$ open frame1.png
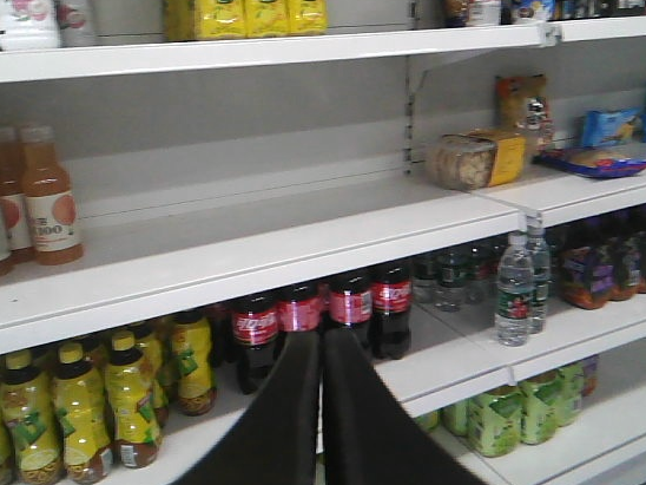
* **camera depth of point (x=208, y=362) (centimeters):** 95.9
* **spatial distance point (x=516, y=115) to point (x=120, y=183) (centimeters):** 82.2
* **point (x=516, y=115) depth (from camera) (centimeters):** 125.3
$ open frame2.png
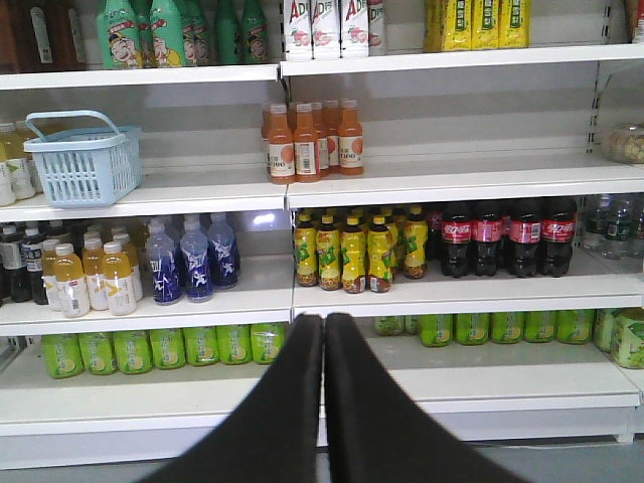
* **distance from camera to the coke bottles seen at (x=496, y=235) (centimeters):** 133.4
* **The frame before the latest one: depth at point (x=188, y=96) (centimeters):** 101.2
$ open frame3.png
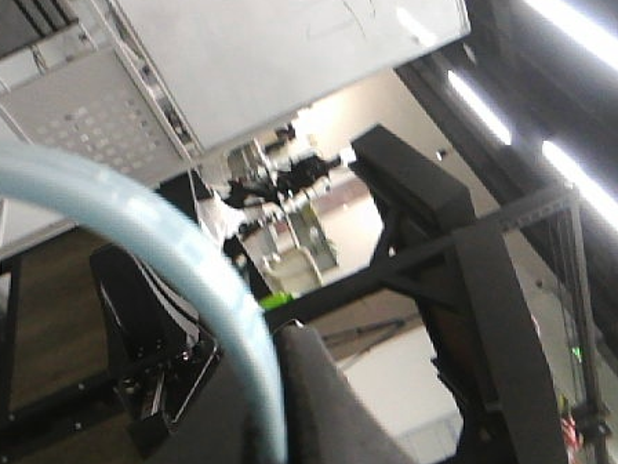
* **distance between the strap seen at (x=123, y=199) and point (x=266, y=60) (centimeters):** 187.1
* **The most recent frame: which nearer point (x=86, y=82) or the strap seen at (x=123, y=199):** strap seen at (x=123, y=199)
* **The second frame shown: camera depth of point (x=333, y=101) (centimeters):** 136.1
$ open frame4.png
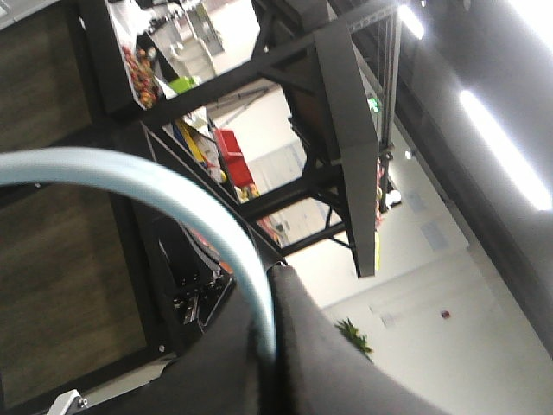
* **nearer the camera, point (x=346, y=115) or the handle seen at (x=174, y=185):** handle seen at (x=174, y=185)
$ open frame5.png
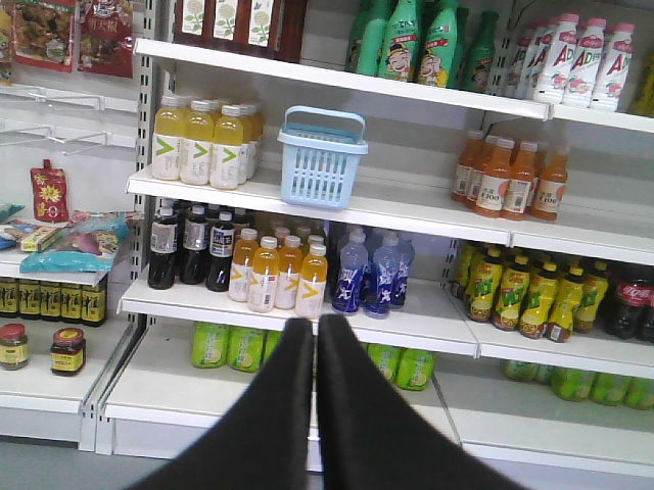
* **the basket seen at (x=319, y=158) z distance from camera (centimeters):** 95.9
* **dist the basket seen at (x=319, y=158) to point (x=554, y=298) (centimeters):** 77.4
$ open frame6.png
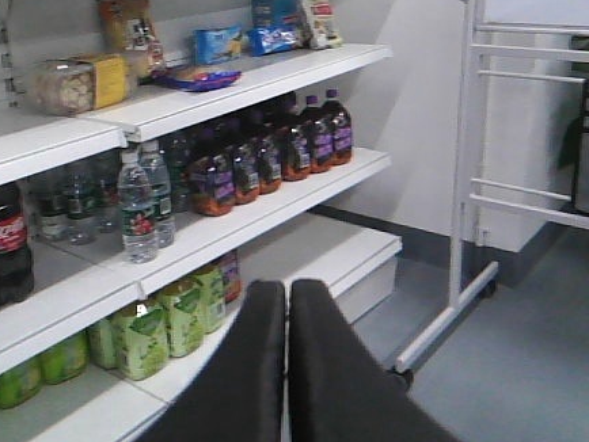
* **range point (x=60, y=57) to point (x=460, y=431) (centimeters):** 116.2
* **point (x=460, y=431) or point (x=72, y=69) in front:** point (x=72, y=69)
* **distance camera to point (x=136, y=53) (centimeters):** 141.1
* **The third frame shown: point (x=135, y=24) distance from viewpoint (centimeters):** 171.5
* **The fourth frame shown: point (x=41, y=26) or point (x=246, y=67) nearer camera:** point (x=246, y=67)
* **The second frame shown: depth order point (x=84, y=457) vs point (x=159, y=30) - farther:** point (x=84, y=457)
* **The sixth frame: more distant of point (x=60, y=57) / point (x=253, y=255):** point (x=253, y=255)
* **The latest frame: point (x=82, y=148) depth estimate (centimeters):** 107.3
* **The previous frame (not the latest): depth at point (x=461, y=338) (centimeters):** 127.8
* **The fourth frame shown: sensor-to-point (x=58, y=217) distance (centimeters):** 132.0
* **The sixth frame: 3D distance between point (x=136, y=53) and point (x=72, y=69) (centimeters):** 25.3
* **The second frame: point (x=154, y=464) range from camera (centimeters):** 133.0
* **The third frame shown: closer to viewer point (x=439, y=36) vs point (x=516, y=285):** point (x=516, y=285)
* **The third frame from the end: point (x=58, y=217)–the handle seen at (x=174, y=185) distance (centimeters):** 139.4
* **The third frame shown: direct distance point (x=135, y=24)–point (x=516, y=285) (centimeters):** 113.4
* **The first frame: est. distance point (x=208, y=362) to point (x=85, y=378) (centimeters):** 21.4
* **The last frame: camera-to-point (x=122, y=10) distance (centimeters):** 139.0
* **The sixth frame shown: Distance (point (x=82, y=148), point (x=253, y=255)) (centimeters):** 85.3
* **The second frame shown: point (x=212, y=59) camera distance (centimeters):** 136.3
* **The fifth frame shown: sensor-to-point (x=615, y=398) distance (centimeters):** 153.0
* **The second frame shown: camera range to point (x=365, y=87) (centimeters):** 142.8
